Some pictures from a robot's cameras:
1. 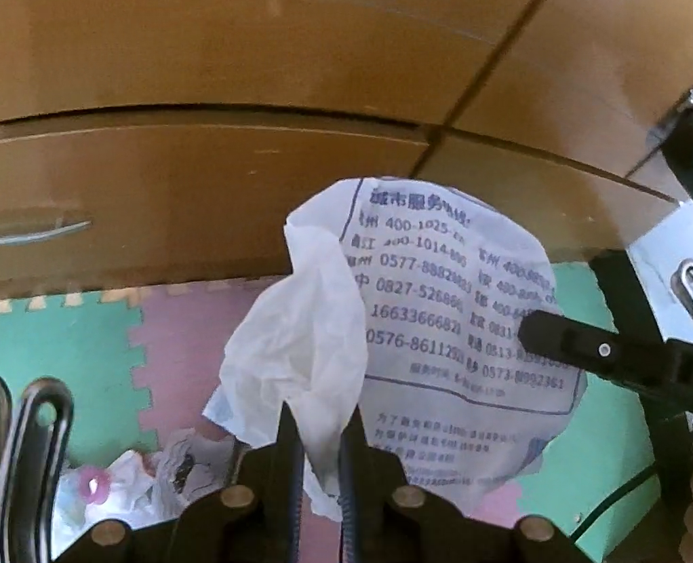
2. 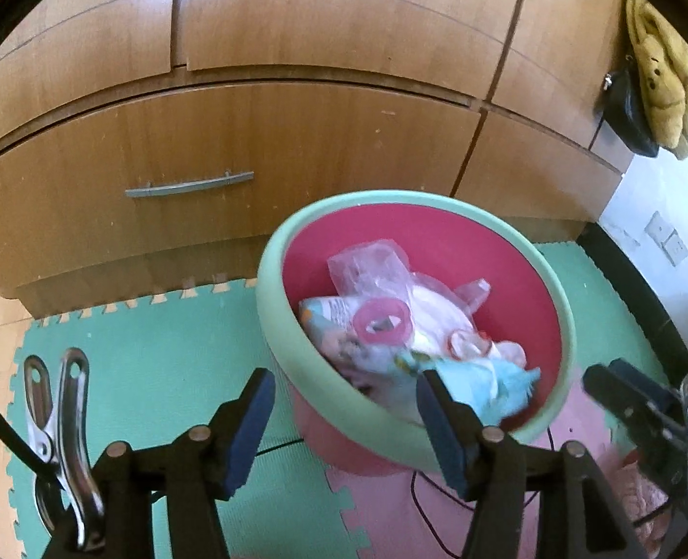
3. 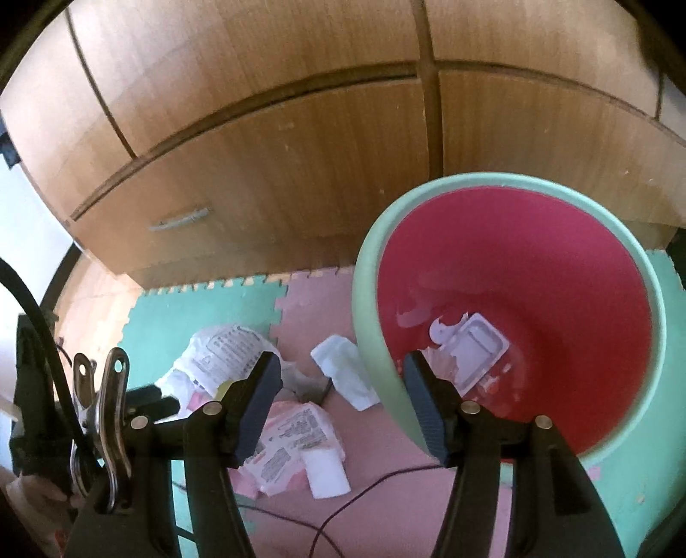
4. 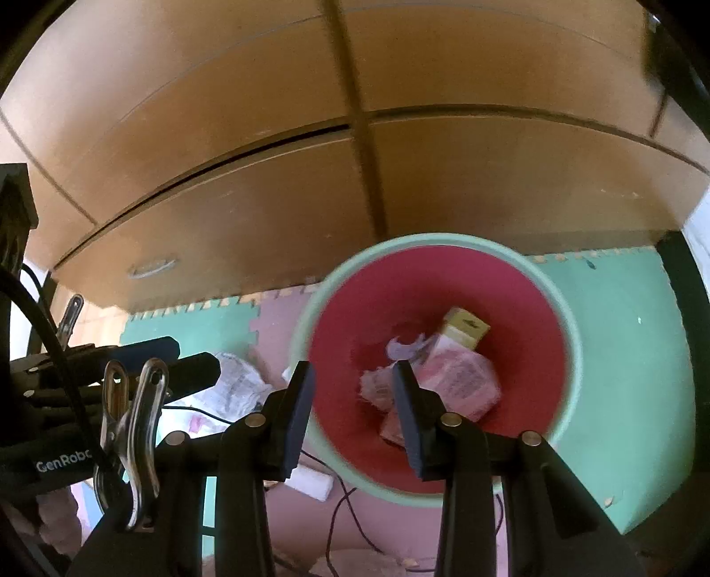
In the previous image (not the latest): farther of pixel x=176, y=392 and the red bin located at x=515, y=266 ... pixel x=176, y=392
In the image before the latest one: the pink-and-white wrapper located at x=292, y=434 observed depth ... 11.5 inches
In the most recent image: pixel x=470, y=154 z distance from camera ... 9.4 inches
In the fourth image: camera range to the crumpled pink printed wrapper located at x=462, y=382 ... 12.3 inches
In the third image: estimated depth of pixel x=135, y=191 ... 12.4 inches
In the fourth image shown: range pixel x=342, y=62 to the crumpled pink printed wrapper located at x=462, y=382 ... 14.1 inches
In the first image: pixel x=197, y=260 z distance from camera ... 17.1 inches
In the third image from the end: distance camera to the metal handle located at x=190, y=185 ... 12.0 inches
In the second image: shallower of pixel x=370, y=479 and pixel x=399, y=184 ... pixel x=370, y=479
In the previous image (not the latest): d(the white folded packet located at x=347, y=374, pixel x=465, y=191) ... 10.9 inches
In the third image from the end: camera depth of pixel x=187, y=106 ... 9.7 inches
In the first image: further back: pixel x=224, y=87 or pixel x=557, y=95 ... pixel x=557, y=95
